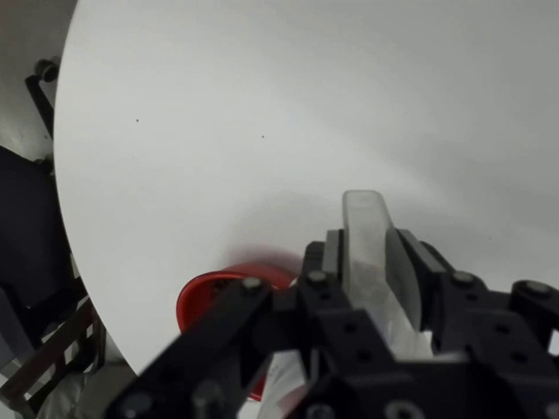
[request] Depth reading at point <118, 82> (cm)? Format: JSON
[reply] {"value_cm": 36.7}
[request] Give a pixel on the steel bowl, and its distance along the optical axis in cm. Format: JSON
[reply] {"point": null, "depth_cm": null}
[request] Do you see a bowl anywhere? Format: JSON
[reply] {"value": true}
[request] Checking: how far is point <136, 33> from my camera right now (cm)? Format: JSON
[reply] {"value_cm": 33.4}
